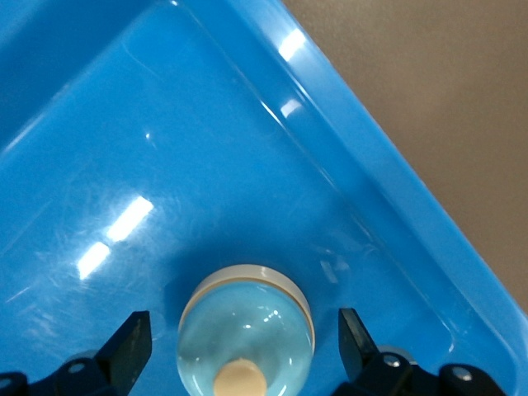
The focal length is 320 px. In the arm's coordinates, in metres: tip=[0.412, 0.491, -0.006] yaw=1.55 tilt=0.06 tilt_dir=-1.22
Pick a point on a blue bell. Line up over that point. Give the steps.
Blue bell: pixel (245, 330)
Spot straight below the gripper: (244, 315)
Error right in the picture ≈ 0.006 m
Error up in the picture ≈ 0.014 m (as if seen from straight overhead; perspective puts the point's pixel below the landing spot)
Picture right, in the arm's axes = (cos(yaw), sin(yaw)) = (cos(1.55), sin(1.55)) = (0.021, 1.000)
Picture up, in the arm's axes = (-sin(yaw), cos(yaw)) = (-1.000, 0.021)
Move = error right × picture right + error up × picture up = 0.006 × (0.021, 1.000) + 0.014 × (-1.000, 0.021) = (-0.014, 0.006) m
New position = tip + move = (0.412, 0.491) + (-0.014, 0.006) = (0.398, 0.497) m
Length of the move = √((-0.014)² + 0.006²) = 0.015 m
Already lined up (within 0.02 m)? 0.015 < 0.02, so yes
